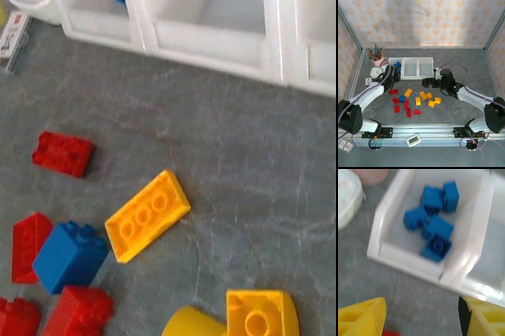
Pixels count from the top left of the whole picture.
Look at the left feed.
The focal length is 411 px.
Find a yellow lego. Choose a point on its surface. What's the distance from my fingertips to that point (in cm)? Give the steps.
Where the fingertips would meet: pixel (187, 264), depth ≈ 9.3 cm
Yellow lego: pixel (263, 329), depth ≈ 20.4 cm
Ahead = object depth - fingertip depth = 20.4 - 9.3 = 11.1 cm
Right of the fingertips ≈ 3.8 cm
Down from the fingertips ≈ 7.5 cm
Total distance = √(ahead² + right² + down²) = √(11.1² + 3.8² + 7.5²) = 13.9 cm
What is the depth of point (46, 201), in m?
0.366
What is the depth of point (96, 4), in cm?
39.6
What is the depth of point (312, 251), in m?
0.221
